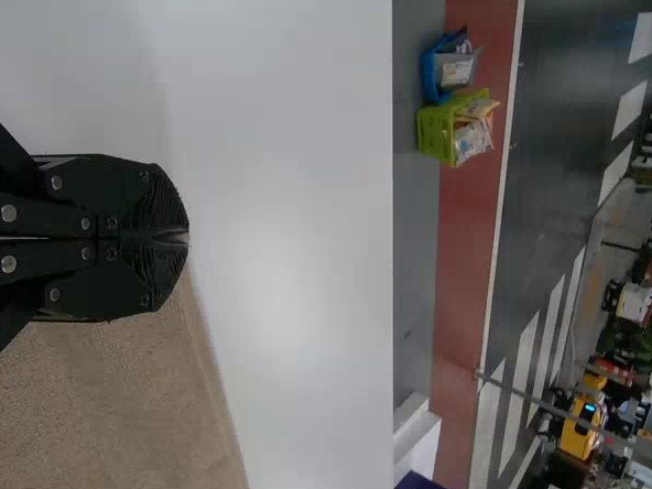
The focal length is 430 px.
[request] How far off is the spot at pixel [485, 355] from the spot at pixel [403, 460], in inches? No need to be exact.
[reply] Approx. 65 inches.
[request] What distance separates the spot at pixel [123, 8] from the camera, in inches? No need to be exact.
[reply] Approx. 8 inches.
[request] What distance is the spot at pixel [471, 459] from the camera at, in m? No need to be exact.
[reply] Approx. 4.17 meters.
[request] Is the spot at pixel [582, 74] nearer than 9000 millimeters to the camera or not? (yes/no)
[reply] Yes.
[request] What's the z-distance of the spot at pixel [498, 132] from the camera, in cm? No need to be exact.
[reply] Approx. 264 centimeters.
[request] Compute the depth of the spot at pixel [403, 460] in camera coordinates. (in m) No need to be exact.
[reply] Approx. 2.25 meters.
